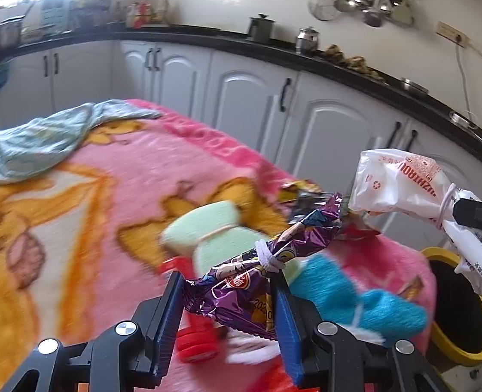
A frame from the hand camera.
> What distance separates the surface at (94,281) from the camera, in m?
approx. 0.211m
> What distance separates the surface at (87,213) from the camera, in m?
approx. 0.280m
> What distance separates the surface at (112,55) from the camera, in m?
approx. 1.370m
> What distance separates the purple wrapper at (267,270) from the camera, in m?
approx. 0.108m
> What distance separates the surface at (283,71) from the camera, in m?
approx. 0.862m
